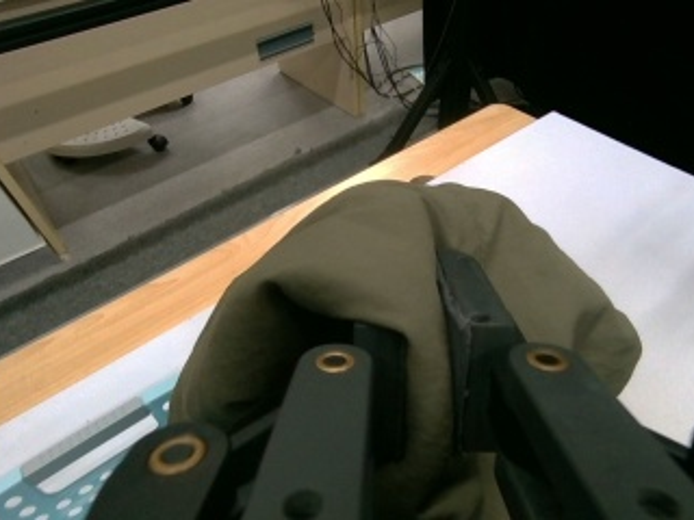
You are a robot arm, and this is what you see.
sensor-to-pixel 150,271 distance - 1.39 m.
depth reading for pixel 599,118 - 1.36 m.
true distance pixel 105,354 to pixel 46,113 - 1.04 m.
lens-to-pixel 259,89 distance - 2.09 m.
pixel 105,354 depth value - 0.49 m.
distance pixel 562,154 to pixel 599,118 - 0.90 m.
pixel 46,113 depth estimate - 1.24 m.
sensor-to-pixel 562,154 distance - 0.63 m.
